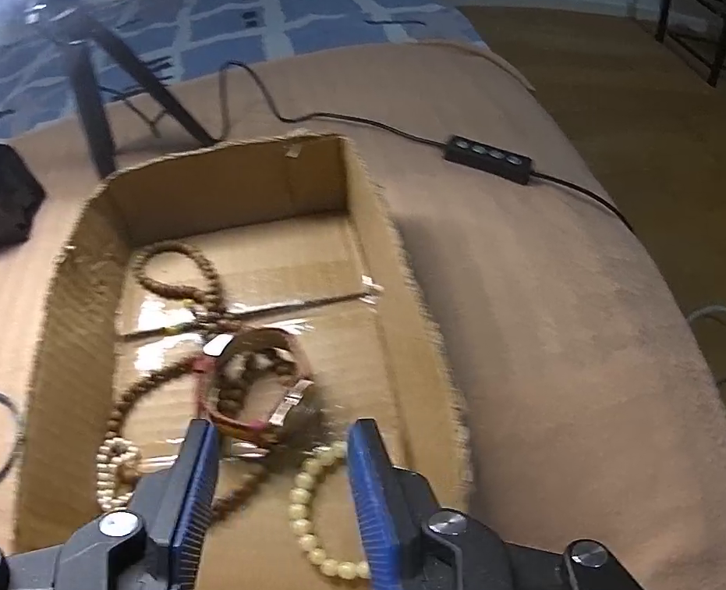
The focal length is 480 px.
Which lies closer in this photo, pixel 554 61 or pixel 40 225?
pixel 40 225

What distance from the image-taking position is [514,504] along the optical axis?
0.21 m

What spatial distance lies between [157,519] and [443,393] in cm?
12.5

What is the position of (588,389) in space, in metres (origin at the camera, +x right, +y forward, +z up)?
(0.126, 0.241, -0.050)

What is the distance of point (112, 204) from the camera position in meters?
0.28

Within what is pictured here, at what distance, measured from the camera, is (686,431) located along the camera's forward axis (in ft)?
0.73

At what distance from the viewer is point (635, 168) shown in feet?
2.93

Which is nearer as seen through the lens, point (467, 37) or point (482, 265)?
point (482, 265)

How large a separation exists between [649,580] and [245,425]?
21.7 cm

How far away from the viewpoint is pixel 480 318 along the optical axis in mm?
270

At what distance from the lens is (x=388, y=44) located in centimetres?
50.9

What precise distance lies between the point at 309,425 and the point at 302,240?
125 millimetres

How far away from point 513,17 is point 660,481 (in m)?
1.63

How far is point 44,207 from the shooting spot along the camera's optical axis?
1.190 ft

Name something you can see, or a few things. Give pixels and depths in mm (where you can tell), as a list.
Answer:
- shallow cardboard box [75, 289]: 233 mm
- cream bead bracelet [316, 509]

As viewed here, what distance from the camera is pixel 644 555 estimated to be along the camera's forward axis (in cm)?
18.4

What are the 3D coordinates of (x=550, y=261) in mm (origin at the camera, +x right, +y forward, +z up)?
(123, 296, 22)

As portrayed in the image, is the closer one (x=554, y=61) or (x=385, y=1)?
(x=385, y=1)
